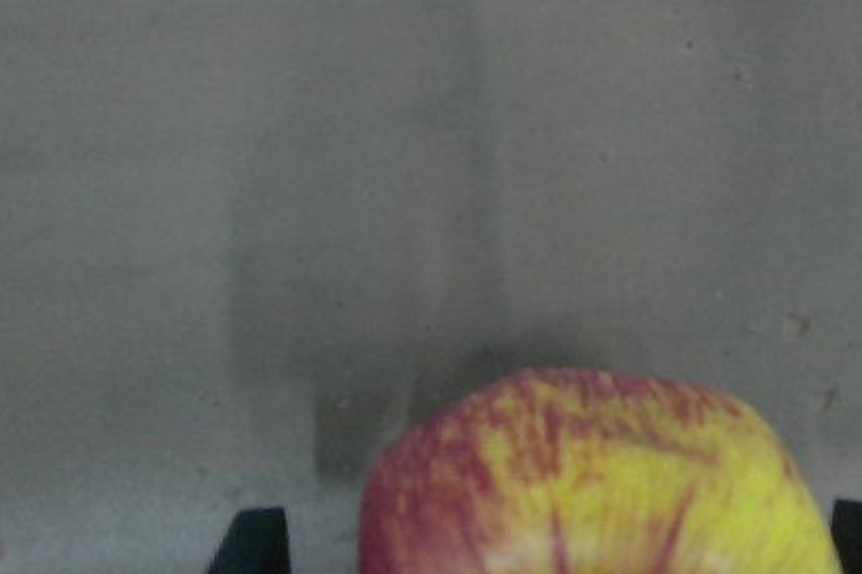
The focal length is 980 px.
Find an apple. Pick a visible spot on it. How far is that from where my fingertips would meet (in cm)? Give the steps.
Where the fingertips would meet: pixel (554, 539), depth ≈ 16.0 cm
Apple: pixel (587, 530), depth ≈ 10.1 cm
Forward = object depth − fingertip depth = 10.1 − 16.0 = -5.9 cm
Right of the fingertips ≈ -0.1 cm
Down from the fingertips ≈ -2.2 cm
Straight-line distance = √(forward² + right² + down²) = √((-5.9)² + (-0.1)² + (-2.2)²) = 6.3 cm
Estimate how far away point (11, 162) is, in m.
0.151
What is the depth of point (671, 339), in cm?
15.9
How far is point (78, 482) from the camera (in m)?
0.153
